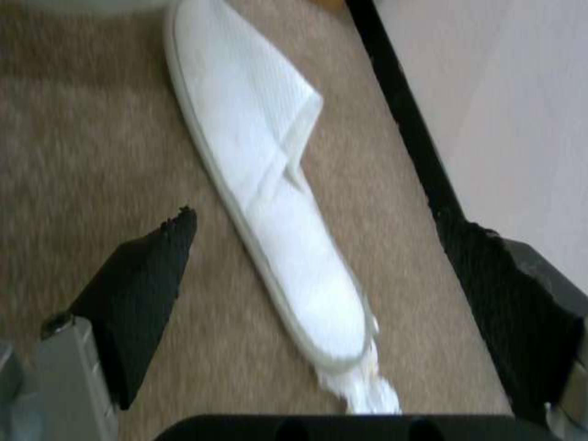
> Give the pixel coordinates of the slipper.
[269, 202]
